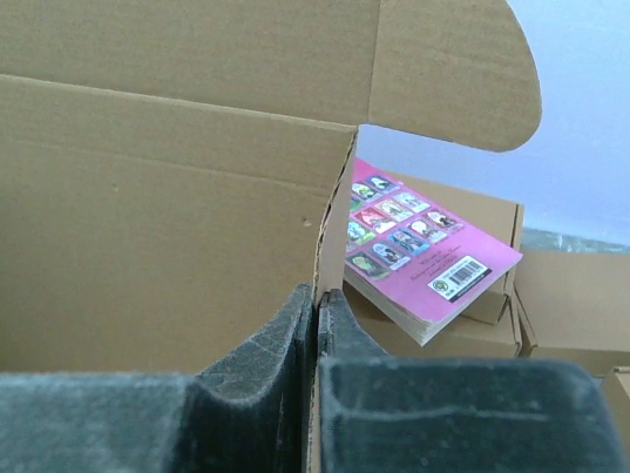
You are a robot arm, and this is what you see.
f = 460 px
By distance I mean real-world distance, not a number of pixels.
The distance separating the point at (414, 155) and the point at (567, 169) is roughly 17.8 centimetres.
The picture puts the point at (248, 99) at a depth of 15.6 centimetres.
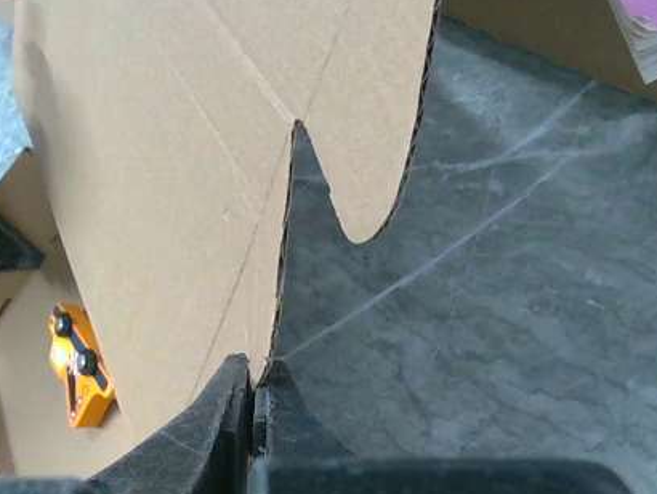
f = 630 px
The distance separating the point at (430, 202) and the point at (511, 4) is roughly 8.7 centimetres.
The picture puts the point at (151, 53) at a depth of 21.6 centimetres.
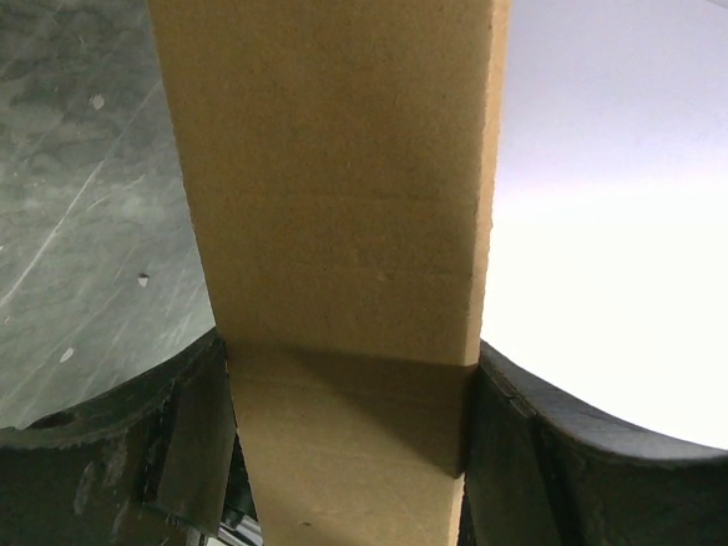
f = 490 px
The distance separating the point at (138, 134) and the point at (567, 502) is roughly 27.1 centimetres.
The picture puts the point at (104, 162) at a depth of 24.7 centimetres.
